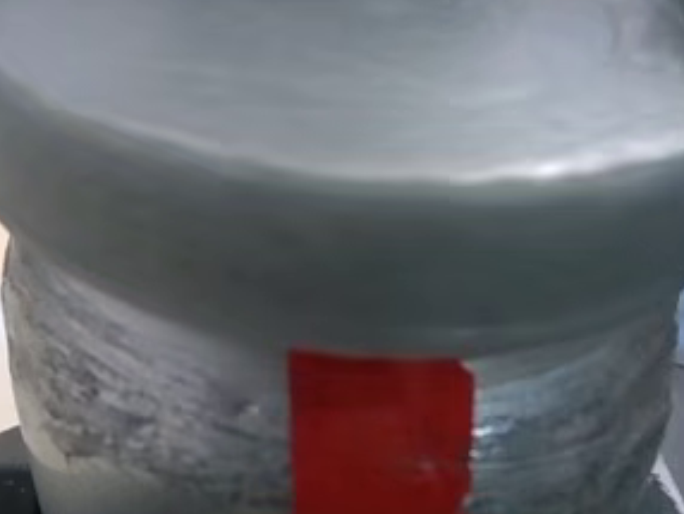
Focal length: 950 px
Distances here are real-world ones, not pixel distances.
What's the as-the-crow-flies distance from pixel (53, 419) to pixel (194, 445)? A rough figure will do. Write numbers in words.
One centimetre.
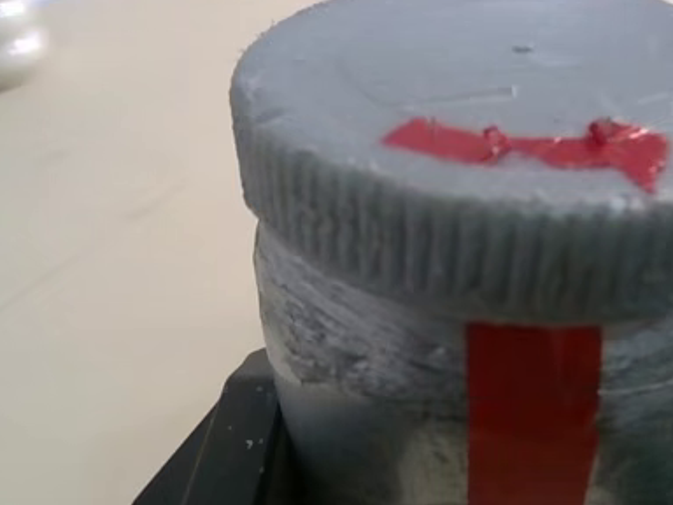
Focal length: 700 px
What's the as-the-crow-flies distance from the lid at (528, 137) to pixel (640, 142)? A rough figure will do. Write numbers in words.
One centimetre.
